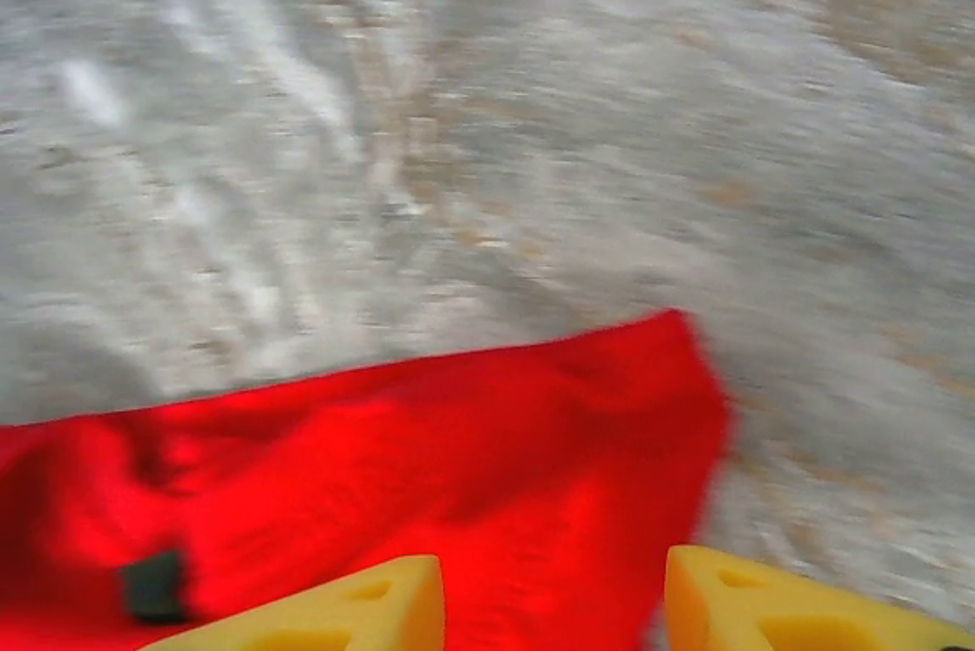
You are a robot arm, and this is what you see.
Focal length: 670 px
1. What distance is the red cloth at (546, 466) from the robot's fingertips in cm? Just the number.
5.1
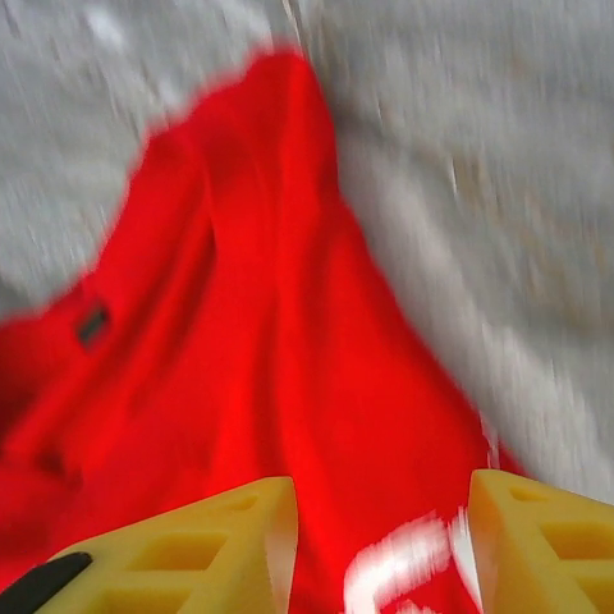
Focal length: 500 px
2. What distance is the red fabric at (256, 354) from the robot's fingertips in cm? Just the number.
9.9
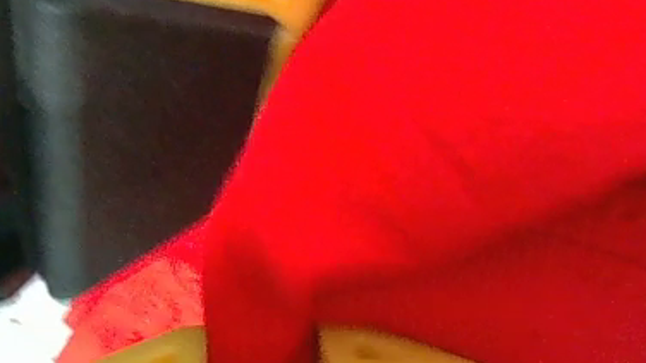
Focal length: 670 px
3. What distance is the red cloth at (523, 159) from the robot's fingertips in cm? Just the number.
4.4
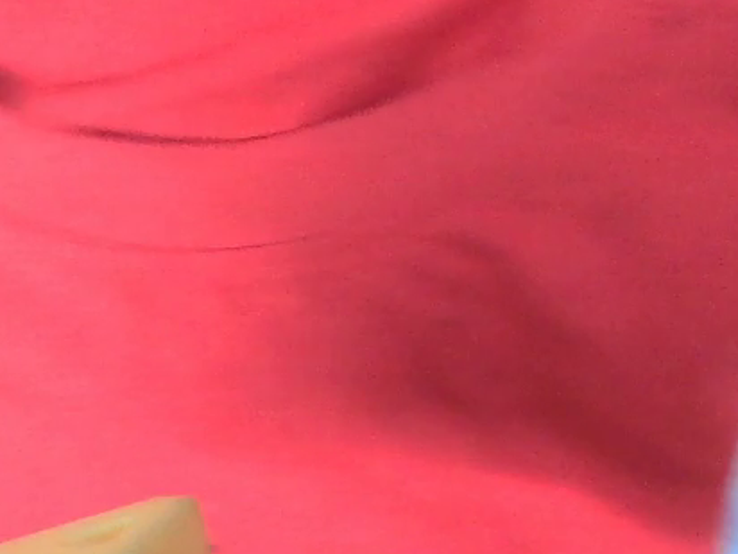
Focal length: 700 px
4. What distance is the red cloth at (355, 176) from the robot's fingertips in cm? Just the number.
7.5
